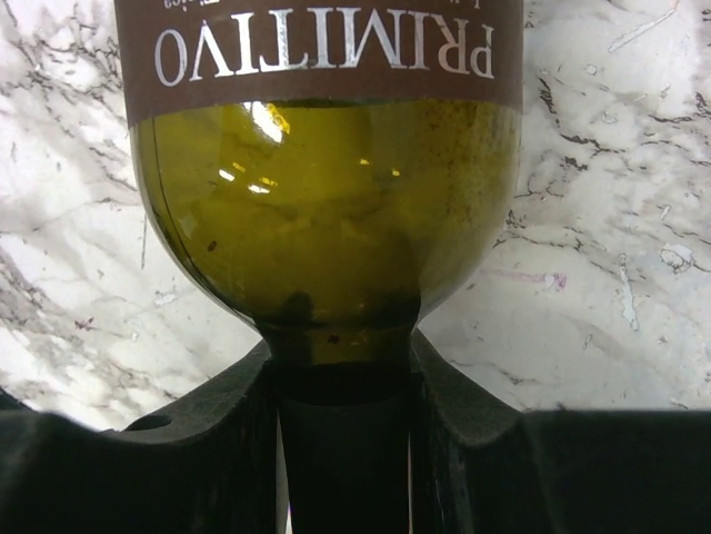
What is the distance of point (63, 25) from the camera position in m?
0.199

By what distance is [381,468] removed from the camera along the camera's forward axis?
101mm

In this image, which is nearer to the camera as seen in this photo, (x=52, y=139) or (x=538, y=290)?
(x=538, y=290)

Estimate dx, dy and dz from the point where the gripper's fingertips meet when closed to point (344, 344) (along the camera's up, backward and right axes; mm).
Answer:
(5, 56, -1)

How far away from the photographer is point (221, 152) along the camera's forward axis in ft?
0.242

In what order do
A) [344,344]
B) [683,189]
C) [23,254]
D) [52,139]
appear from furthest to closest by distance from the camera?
[23,254] > [52,139] > [683,189] > [344,344]

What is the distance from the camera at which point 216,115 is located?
7.2 centimetres

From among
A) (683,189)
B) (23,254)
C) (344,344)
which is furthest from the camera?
(23,254)

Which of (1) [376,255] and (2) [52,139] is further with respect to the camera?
(2) [52,139]

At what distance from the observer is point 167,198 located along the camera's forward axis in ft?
0.271

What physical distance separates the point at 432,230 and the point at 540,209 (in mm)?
80

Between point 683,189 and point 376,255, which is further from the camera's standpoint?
point 683,189

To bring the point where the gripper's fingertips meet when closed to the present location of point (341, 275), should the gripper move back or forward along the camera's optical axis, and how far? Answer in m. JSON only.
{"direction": "back", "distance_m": 0.069}

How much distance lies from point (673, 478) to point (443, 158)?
2.12 inches

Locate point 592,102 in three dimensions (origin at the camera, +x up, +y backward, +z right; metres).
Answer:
(0.046, -0.133, 0.067)

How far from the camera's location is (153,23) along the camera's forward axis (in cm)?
7.4

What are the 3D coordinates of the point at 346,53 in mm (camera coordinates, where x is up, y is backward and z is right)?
(29, -65, -1)

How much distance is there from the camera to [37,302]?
0.252 m

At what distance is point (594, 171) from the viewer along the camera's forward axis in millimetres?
137

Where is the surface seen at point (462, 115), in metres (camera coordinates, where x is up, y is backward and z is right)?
(0.023, -0.074, 0.017)

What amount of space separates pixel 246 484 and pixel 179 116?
0.062 meters

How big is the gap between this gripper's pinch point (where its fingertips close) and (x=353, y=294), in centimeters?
6.9

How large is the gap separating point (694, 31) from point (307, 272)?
0.393 feet

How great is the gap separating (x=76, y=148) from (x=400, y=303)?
0.626ft

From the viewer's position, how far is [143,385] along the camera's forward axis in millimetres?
235

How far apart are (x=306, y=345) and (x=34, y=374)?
245 mm

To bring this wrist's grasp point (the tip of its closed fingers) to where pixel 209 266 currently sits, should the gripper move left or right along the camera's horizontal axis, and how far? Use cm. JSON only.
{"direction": "left", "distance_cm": 2.4}
